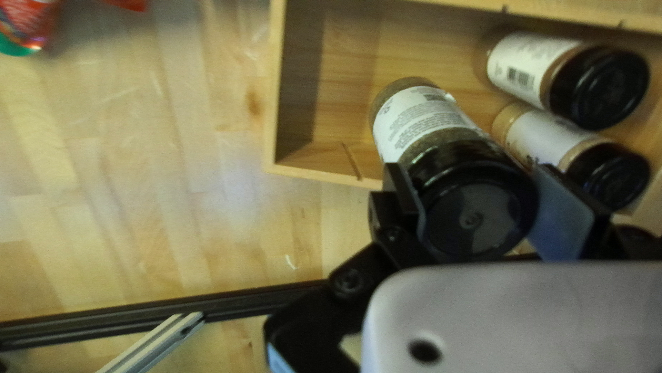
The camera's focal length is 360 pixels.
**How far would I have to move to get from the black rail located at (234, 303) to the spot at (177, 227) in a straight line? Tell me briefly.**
approx 10.0 centimeters

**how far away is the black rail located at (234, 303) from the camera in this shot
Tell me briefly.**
Around 36.8 centimeters.

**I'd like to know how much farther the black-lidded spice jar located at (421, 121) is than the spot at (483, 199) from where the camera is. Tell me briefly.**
About 3.2 centimeters.

